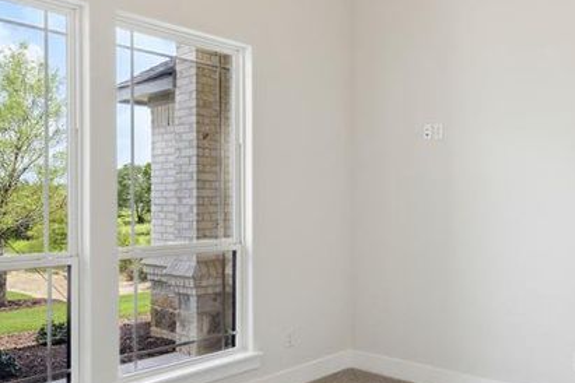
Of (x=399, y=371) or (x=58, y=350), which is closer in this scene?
(x=58, y=350)

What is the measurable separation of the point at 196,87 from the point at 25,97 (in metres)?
0.92

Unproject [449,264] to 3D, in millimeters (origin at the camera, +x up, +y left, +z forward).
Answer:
(-492, -1087, 3651)

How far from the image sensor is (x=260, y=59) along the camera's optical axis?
151 inches

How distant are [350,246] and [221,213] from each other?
1.07m

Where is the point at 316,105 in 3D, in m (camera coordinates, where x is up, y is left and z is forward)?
(0.62, -0.24, 4.15)

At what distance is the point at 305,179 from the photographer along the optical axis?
160 inches

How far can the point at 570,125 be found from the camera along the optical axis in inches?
118

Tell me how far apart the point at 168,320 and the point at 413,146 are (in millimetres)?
1915

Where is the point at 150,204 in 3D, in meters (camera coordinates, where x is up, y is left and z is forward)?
(-0.08, 0.73, 3.46)

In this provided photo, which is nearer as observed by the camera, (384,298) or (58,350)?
(58,350)

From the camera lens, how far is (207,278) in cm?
372

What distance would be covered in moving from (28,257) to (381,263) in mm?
2175

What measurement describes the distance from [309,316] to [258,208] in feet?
2.89

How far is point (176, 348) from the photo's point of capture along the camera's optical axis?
3559mm

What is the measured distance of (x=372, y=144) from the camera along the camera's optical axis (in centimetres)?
420

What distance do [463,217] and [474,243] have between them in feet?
0.63

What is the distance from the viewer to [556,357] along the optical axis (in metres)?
3.06

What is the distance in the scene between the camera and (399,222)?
157 inches

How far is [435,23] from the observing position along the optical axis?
12.3ft

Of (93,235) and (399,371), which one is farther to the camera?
(399,371)
